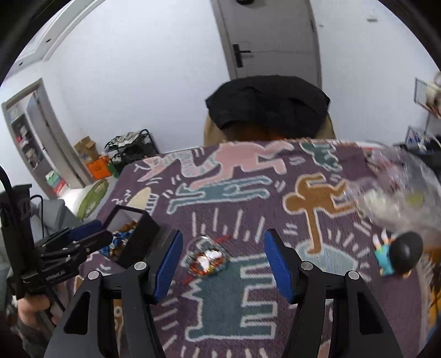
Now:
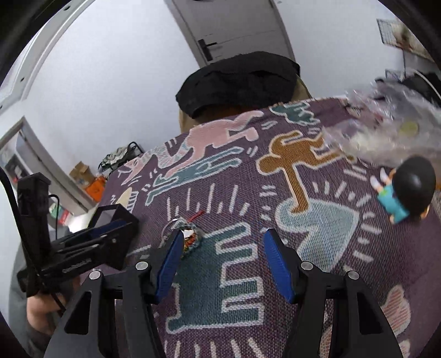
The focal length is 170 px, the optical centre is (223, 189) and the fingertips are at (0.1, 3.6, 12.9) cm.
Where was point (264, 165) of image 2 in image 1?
[289, 204]
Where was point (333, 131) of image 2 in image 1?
[352, 185]
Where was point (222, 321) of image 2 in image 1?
[241, 333]
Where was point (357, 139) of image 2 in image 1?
[370, 195]
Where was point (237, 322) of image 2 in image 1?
[253, 336]
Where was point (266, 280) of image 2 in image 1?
[280, 305]
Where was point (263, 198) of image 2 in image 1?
[285, 236]
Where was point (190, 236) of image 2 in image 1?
[218, 258]
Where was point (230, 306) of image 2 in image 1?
[248, 323]
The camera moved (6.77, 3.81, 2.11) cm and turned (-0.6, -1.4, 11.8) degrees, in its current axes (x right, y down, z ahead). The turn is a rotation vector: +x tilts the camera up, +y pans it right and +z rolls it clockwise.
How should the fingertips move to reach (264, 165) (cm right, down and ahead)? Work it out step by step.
Match in image 1: (289, 204)
Lens distortion: too large to triangulate
Depth ≈ 28.6 cm
Right of the camera ≈ 7.1 cm
Down from the camera ≈ -4.1 cm
Offset = (right, down, depth) - fingertips = (7.1, -4.1, 28.6) - (0.1, 3.6, 12.9) = (7.0, -7.7, 15.7) cm
Between the fingers? no
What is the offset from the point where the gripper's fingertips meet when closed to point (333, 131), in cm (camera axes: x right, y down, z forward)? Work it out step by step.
Match in image 1: (352, 185)
Lens distortion: too large to triangulate
Depth ≈ 23.6 cm
Right of the camera ≈ 19.0 cm
Down from the camera ≈ -10.0 cm
Offset = (right, down, depth) - fingertips = (19.0, -10.0, 23.6) - (0.1, 3.6, 12.9) = (18.9, -13.6, 10.7) cm
Between the fingers? no
